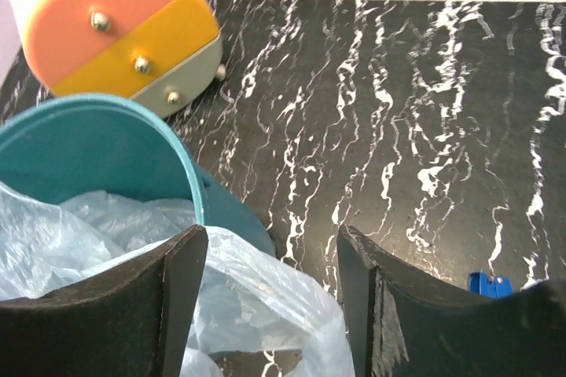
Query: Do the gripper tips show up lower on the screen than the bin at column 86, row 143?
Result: Yes
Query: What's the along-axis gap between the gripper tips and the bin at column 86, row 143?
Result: Roughly 151 mm
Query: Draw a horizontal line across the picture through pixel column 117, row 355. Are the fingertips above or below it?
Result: Above
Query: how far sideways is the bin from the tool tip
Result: Left by 173 mm
